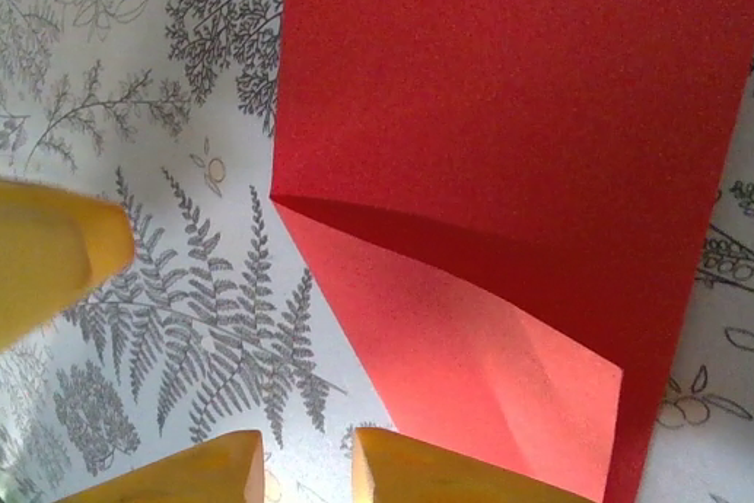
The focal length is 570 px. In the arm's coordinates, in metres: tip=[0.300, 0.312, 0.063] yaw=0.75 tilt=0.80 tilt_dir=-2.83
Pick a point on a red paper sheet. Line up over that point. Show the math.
Red paper sheet: at (517, 66)
Where the gripper would land: (450, 377)
Error right in the picture: about 0.013 m
Error up in the picture: about 0.067 m
Picture right, in the arm's axes = (cos(yaw), sin(yaw)) = (cos(0.75), sin(0.75)) = (0.732, 0.682)
Picture up, in the arm's axes = (-sin(yaw), cos(yaw)) = (-0.682, 0.732)
Move = error right * picture right + error up * picture up = 0.013 * (0.732, 0.682) + 0.067 * (-0.682, 0.732) = (-0.036, 0.058) m
Goal = tip + move = (0.300, 0.312) + (-0.036, 0.058) = (0.264, 0.370) m
Length of the move = sqrt((-0.036)^2 + 0.058^2) = 0.068 m
Lined up to begin with (within 0.02 m)? 0.068 >= 0.02, so no
